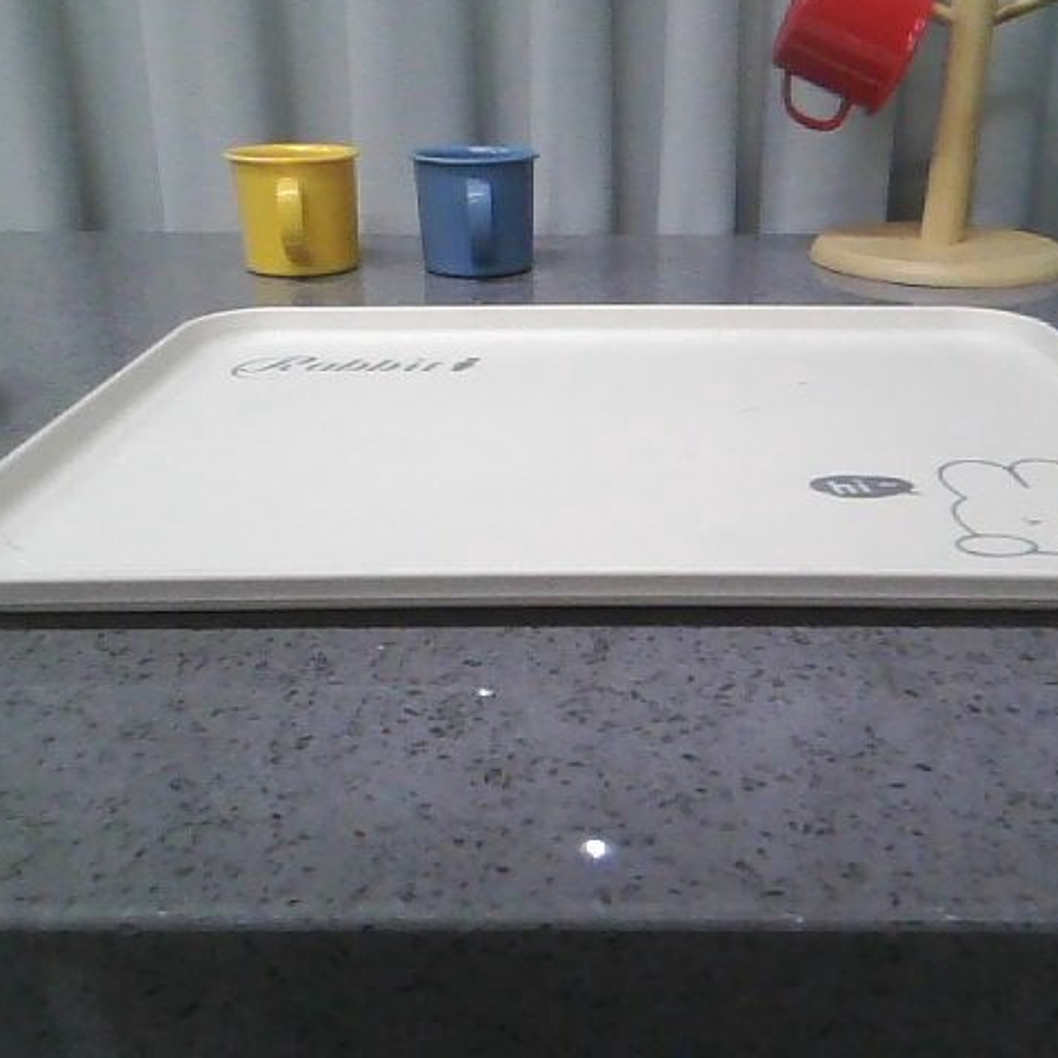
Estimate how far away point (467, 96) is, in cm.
76.5
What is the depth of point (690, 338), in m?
0.502
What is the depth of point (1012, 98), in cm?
74.2
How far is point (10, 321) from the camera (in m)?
0.797
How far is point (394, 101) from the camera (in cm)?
73.6
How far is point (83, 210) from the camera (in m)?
0.818
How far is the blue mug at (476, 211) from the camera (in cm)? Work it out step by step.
Real size ≈ 6.4 cm
Edges: (421, 211), (532, 211)
Apparent size = 532 - 421 = 111 px
Focal length ≈ 1090 px
Depth = focal length · real size / apparent size = 1090 · 6.4 / 111 = 62.8 cm
